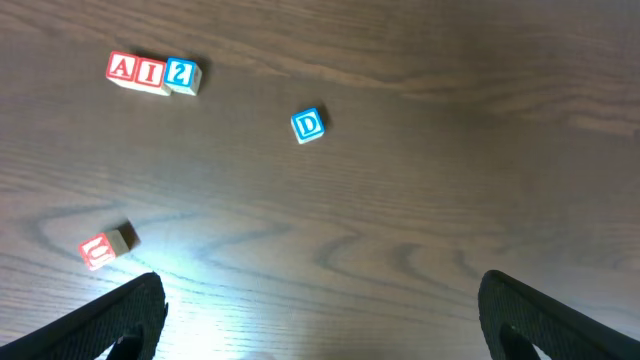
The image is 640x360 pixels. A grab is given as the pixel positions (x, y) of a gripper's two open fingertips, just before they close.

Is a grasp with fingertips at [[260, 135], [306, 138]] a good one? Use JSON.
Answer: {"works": false, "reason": "finger_hits_object"}

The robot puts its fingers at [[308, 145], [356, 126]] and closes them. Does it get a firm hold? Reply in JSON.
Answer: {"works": false, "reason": "finger_hits_object"}

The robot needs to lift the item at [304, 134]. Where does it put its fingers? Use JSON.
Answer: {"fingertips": [[286, 136], [326, 120]]}

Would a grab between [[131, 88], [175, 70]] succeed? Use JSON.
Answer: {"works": false, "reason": "too_narrow"}

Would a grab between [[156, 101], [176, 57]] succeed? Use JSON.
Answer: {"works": true}

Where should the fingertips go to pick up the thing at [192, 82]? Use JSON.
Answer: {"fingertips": [[157, 103], [162, 58]]}

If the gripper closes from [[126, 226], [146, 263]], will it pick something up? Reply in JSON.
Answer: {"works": false, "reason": "slips"}

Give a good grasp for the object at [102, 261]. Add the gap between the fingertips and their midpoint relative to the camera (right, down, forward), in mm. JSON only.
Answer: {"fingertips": [[73, 248], [143, 249]], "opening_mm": 75, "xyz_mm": [-233, 79, 360]}

